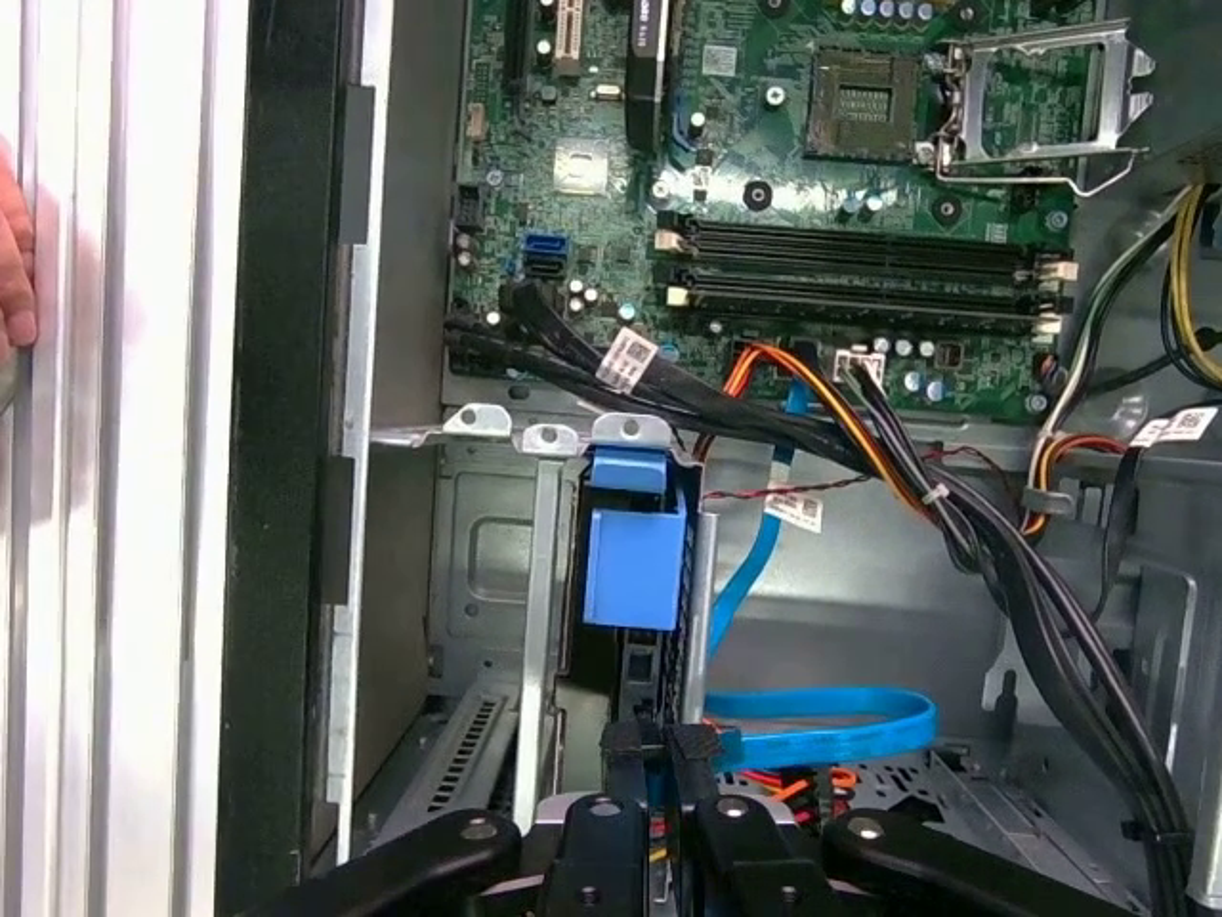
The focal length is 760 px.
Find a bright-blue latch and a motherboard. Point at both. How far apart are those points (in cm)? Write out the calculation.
Bright-blue latch: pixel (634, 568), depth ≈ 17.0 cm
Motherboard: pixel (707, 167), depth ≈ 30.1 cm
Gap in the image plane ≈ 14.6 cm
Depth gap = 30.1 - 17.0 = 13.1 cm
Total distance = sqrt(gap in the image plane^2 + depth gap^2) = sqrt(14.6^2 + 13.1^2) = 19.6 cm
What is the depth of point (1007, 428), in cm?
31.2
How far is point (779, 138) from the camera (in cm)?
29.9
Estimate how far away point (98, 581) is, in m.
0.34
